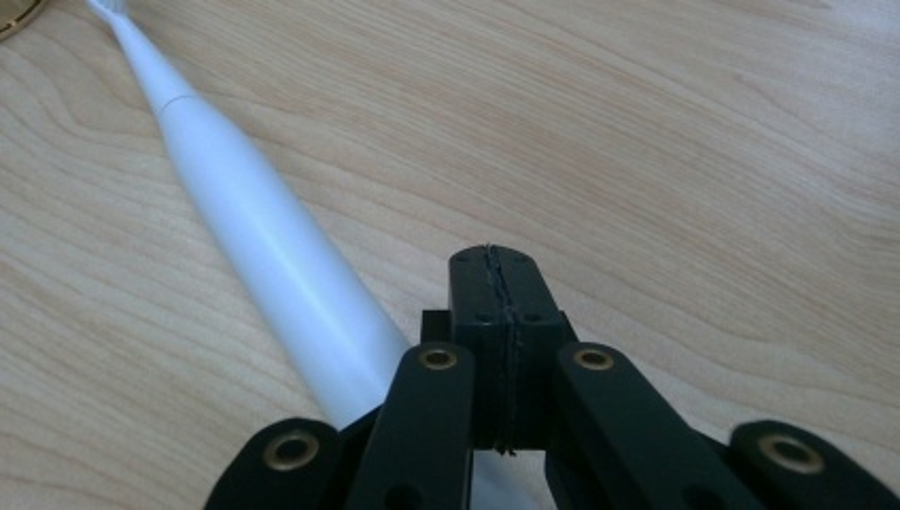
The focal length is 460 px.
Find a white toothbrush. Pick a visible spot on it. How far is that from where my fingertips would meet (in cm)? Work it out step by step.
Where the fingertips would meet: at (485, 281), depth ≈ 11.2 cm
White toothbrush: at (338, 334), depth ≈ 9.2 cm
Ahead = object depth − fingertip depth = 9.2 − 11.2 = -2.0 cm
Right of the fingertips ≈ -3.1 cm
Down from the fingertips ≈ 0.9 cm
Straight-line distance = √(ahead² + right² + down²) = √((-2.0)² + (-3.1)² + 0.9²) = 3.8 cm
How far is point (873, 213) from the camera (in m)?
0.145
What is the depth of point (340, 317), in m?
0.096
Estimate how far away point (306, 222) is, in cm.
13.2
